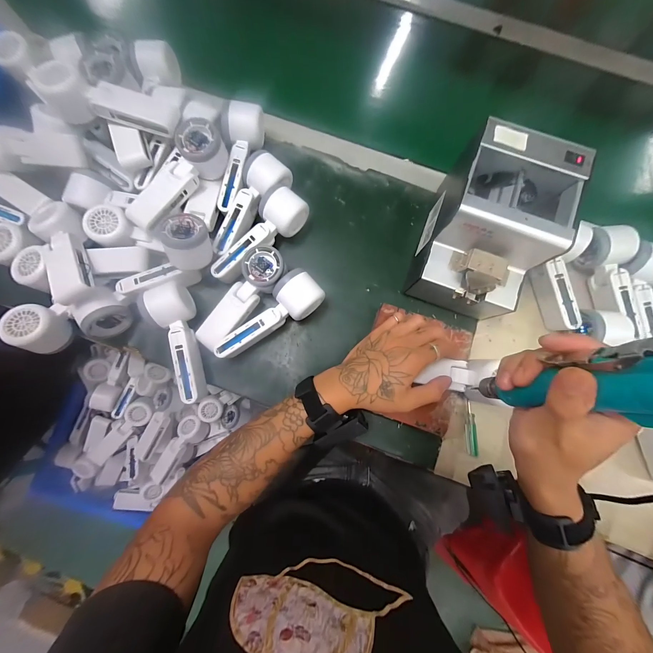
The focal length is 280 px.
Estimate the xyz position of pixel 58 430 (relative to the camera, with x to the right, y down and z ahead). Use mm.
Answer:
(-616, 238, 640)

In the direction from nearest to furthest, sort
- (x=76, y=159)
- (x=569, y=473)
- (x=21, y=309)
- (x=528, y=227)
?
1. (x=569, y=473)
2. (x=528, y=227)
3. (x=21, y=309)
4. (x=76, y=159)

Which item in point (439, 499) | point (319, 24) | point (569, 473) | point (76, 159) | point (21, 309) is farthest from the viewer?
point (319, 24)

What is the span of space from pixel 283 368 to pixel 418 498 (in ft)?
1.165

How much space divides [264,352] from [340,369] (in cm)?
12.7

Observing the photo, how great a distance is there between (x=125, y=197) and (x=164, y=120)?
11.7 centimetres

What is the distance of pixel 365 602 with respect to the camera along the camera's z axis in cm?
25.9

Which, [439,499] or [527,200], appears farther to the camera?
[439,499]

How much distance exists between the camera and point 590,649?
0.831ft

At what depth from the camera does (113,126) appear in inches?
14.89

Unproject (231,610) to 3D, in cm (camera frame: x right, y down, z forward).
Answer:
(-8.1, 24.1, 23.7)

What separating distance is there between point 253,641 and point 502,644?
1297 millimetres

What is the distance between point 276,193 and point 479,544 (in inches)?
34.40

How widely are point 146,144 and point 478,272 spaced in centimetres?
48.4

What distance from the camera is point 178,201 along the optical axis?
0.386 m

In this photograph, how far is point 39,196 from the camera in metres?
0.412

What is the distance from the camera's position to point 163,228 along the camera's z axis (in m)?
0.351

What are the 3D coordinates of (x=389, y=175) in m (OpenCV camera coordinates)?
(0.099, -0.238, 0.440)

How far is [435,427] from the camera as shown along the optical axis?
1.170 ft

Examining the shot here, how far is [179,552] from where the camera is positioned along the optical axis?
268 mm

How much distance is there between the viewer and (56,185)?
1.370 ft

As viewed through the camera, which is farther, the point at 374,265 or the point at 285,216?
the point at 374,265
